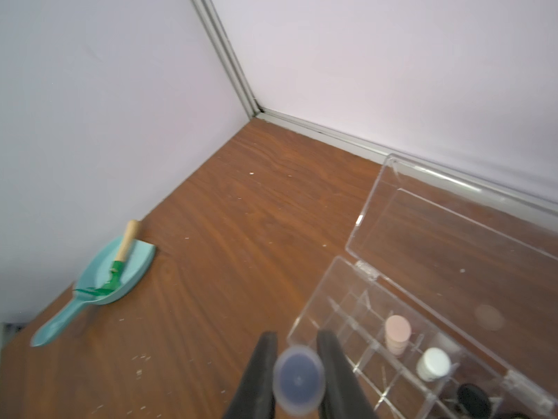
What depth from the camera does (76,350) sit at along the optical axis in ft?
1.361

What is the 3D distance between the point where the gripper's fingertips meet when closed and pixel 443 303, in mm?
258

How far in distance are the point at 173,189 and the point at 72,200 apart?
0.655 ft

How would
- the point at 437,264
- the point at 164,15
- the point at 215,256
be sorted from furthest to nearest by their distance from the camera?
the point at 164,15 > the point at 215,256 > the point at 437,264

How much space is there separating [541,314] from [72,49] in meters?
0.735

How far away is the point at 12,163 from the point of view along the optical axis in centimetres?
41.7

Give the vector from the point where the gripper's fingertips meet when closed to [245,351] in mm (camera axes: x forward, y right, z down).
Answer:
(220, -48, 127)

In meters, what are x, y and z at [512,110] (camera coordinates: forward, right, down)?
(0.245, 0.254, -0.100)

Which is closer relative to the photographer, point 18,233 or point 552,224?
point 552,224

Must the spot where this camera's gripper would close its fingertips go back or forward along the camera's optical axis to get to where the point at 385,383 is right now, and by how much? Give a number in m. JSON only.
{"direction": "forward", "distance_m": 0.148}

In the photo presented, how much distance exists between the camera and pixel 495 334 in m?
0.233

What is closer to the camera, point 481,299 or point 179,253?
point 481,299

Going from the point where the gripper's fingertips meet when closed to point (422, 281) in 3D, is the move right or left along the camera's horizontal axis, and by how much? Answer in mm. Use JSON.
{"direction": "right", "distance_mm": 177}

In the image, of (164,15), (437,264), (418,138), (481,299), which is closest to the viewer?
(481,299)

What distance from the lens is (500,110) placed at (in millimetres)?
253

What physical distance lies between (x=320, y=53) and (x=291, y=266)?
326mm

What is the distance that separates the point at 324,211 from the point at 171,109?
0.416m

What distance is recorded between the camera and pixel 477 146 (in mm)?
299

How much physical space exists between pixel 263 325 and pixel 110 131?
1.535 feet

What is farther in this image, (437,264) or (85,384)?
(85,384)

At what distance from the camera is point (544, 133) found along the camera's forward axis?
23.7 centimetres

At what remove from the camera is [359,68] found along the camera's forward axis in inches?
13.76

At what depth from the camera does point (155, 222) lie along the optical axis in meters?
0.550

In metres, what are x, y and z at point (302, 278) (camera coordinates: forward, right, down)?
(0.348, 0.036, 0.095)

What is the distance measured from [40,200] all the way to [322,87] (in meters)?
0.574

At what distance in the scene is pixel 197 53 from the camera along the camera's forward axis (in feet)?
1.739

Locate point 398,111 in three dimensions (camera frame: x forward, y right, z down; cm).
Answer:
(35.1, 18.3, -13.9)
